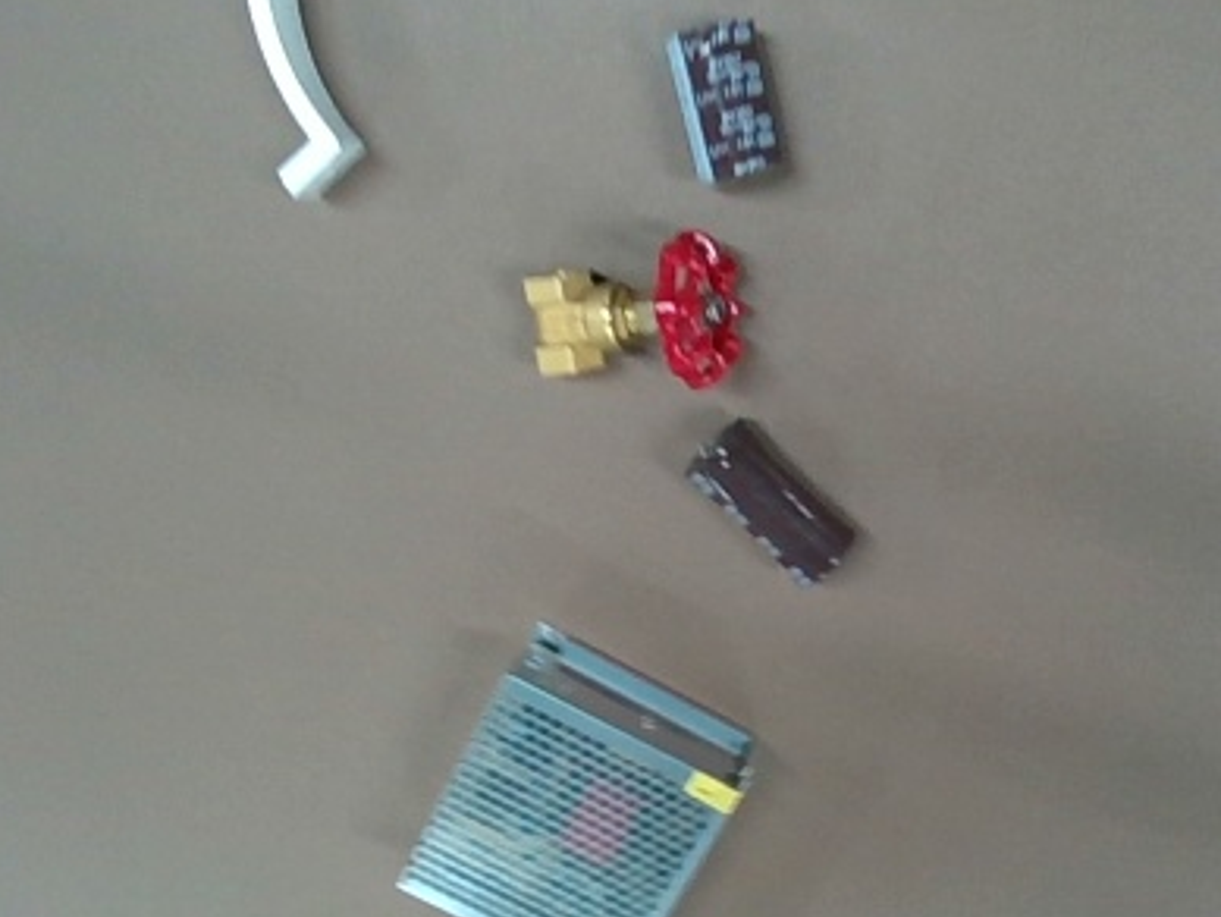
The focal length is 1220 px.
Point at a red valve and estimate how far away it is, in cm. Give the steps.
Position in the image: (698, 312)
Endpoints: (681, 232), (718, 378)
Span in the image = sqrt((718 - 681)**2 + (378 - 232)**2) = 151 px
True span ~ 5.0 cm
Distance from the camera = focal length * true span / span in the image = 1220 * 5.0 / 151 = 40.4 cm
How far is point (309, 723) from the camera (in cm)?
50.7
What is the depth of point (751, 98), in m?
0.39
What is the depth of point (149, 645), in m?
0.50
